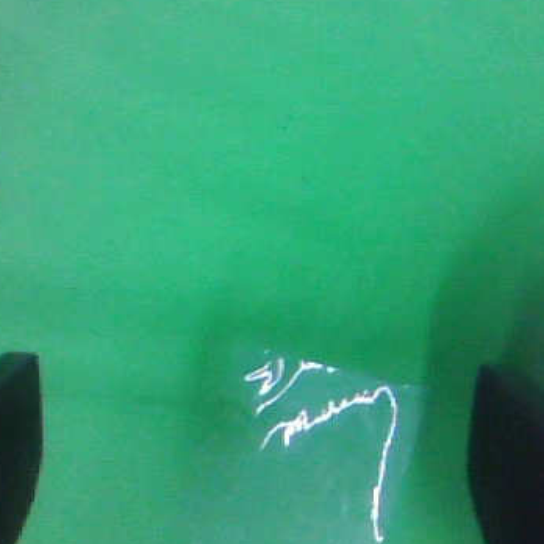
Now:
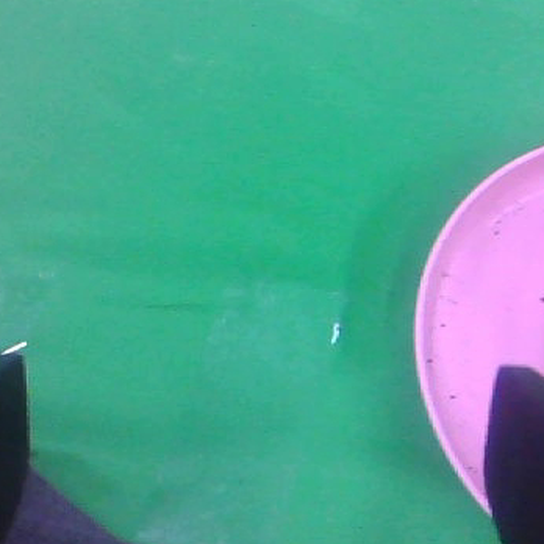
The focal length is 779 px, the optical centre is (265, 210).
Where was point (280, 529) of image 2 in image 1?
out of view
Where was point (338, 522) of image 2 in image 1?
out of view
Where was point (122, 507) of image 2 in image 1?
out of view
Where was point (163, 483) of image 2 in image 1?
out of view
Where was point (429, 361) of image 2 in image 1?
out of view
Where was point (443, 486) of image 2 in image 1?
out of view
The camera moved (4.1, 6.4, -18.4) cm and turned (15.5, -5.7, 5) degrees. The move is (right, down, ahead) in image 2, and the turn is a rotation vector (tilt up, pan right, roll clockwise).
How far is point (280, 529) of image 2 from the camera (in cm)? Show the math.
In image 1: out of view, so can't triangulate
Depth by eye: about 34.8 cm
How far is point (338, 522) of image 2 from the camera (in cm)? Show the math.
In image 1: out of view, so can't triangulate
Depth by eye: about 34.8 cm
